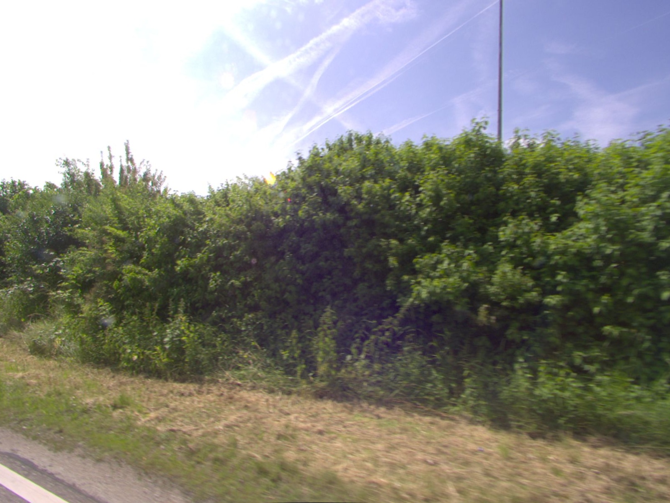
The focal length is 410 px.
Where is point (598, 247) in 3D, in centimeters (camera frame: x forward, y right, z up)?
(477, 295, 4)

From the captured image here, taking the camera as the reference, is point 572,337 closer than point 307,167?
Yes

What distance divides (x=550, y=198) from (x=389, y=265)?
2.42 metres

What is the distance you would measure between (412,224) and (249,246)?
2.70 meters

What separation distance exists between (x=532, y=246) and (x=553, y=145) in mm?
1627

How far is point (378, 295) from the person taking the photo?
605cm

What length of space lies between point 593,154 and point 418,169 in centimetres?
253

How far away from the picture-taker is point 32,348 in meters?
8.63

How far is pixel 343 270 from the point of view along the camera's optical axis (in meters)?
6.95

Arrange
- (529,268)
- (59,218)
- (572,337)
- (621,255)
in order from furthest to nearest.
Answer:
(59,218), (529,268), (572,337), (621,255)

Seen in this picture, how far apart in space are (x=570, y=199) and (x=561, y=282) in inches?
60.7

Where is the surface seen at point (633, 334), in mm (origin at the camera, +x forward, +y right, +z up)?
(4499, 3153, -842)

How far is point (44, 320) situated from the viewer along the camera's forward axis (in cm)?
982

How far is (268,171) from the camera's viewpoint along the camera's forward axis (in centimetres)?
1021

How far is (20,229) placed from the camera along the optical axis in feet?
44.9

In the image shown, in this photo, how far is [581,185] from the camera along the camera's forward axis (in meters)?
5.69

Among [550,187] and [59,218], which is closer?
[550,187]

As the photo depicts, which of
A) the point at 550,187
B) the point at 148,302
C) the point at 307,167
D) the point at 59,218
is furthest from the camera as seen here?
the point at 59,218

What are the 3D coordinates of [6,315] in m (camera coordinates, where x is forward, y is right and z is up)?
(9.83, -8.17, -1.54)

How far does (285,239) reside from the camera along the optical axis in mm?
7288

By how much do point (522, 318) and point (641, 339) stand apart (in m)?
1.19

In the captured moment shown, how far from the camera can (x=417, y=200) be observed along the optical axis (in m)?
7.21
